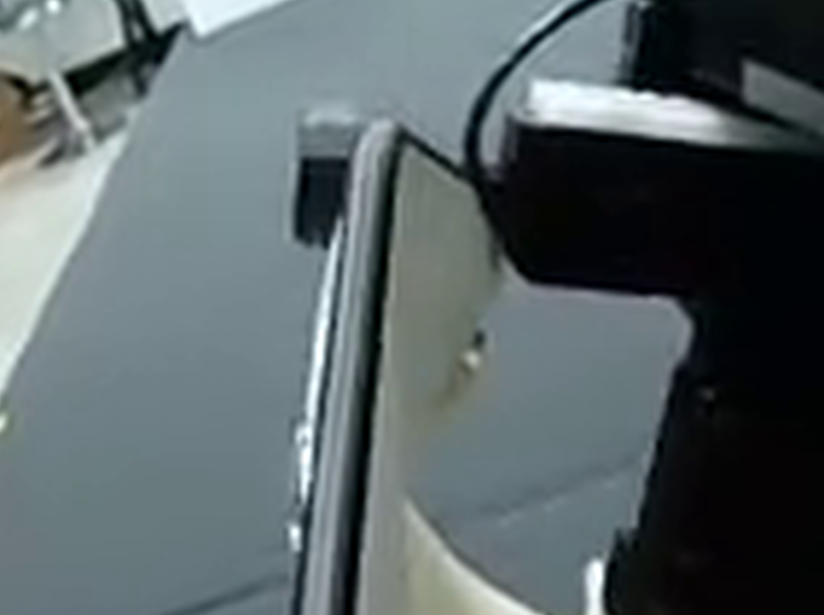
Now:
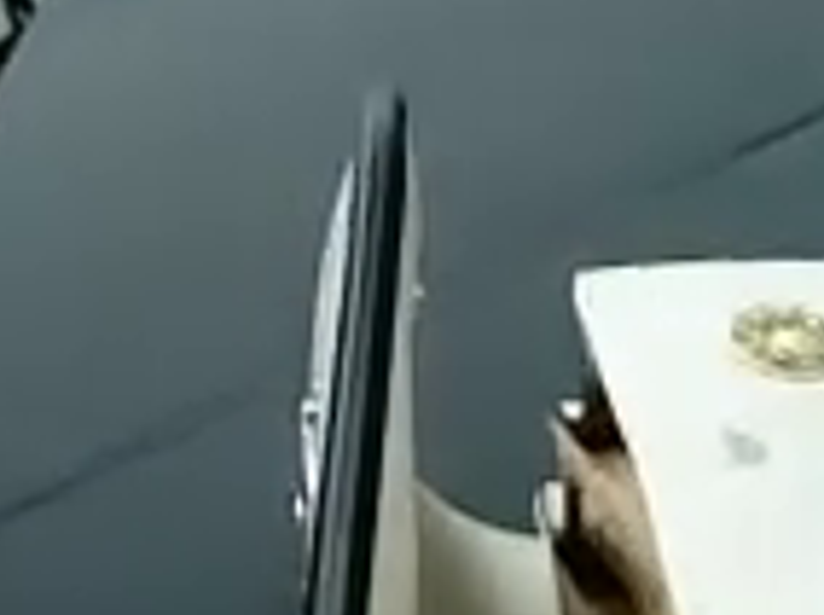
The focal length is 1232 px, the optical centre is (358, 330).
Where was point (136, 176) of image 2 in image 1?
[258, 280]
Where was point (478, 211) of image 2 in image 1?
[591, 391]
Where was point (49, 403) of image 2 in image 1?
[161, 513]
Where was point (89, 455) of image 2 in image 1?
[200, 578]
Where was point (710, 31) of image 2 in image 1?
out of view
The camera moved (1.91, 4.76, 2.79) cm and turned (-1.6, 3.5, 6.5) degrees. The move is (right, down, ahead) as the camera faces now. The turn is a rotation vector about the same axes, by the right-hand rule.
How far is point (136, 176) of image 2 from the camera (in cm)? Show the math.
Match in image 1: (258, 280)
Lens distortion: small
Without the rotation = (258, 280) rotated by (1.6, -3.5, -6.5) degrees = (175, 261)
Parallax in y = 261 − 176 = 85 px
Pixels from centre = 261 − 330 = -69 px
Depth = (focal length × move down − pixels from centre × move ahead) ÷ parallax = (1232 × 4.76 − (-69) × 2.79) ÷ 85 = (5864.32 − (-192.51)) ÷ 85 = 6056.83 ÷ 85 = 71.3 cm
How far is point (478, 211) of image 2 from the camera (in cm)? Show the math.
Match in image 1: (591, 391)
Lens distortion: small
Without the rotation = (591, 391) rotated by (1.6, -3.5, -6.5) degrees = (517, 334)
Parallax in y = 334 − 211 = 123 px
Pixels from centre = 334 − 330 = 4 px
Depth = (focal length × move down − pixels from centre × move ahead) ÷ parallax = (1232 × 4.76 − 4 × 2.79) ÷ 123 = (5864.32 − 11.16) ÷ 123 = 5853.16 ÷ 123 = 47.6 cm
